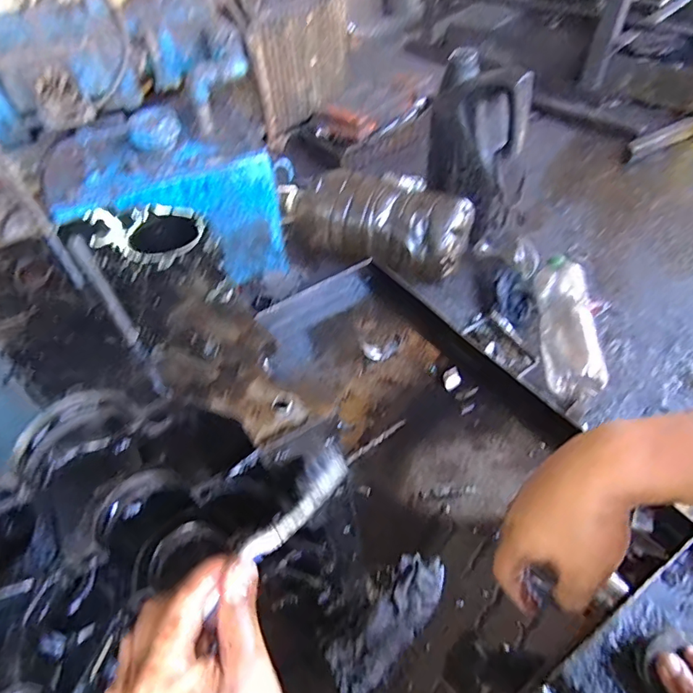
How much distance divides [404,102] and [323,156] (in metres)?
0.28

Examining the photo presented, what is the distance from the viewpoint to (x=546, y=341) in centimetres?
85.0

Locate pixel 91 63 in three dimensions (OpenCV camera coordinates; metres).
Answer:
(-0.408, -0.452, 0.776)

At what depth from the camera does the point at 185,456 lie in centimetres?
37.7

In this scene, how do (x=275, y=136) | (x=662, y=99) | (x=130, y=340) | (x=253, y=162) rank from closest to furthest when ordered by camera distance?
(x=130, y=340) → (x=253, y=162) → (x=275, y=136) → (x=662, y=99)

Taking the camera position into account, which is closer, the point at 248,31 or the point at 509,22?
the point at 248,31

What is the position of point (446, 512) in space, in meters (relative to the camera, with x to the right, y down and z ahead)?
(0.140, 0.234, 0.680)

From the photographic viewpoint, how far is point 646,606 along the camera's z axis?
1.976 feet

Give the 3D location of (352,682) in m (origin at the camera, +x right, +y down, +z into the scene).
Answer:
(0.007, 0.387, 0.558)

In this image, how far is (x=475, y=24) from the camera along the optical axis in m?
1.71

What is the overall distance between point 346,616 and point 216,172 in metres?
0.68

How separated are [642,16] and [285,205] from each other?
1.20 m

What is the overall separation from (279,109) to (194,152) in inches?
23.08

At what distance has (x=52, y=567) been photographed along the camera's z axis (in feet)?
1.08

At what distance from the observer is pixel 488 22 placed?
170.1 centimetres

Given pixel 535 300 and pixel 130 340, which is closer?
pixel 130 340

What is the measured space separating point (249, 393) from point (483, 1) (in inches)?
73.75

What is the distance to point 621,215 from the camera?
113.3 cm

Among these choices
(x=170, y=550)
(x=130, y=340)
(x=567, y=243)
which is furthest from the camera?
(x=567, y=243)

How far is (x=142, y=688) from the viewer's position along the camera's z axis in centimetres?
25.1

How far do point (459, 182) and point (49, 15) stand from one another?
775mm

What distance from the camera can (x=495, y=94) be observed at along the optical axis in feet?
2.83

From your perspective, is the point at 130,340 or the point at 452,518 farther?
the point at 452,518
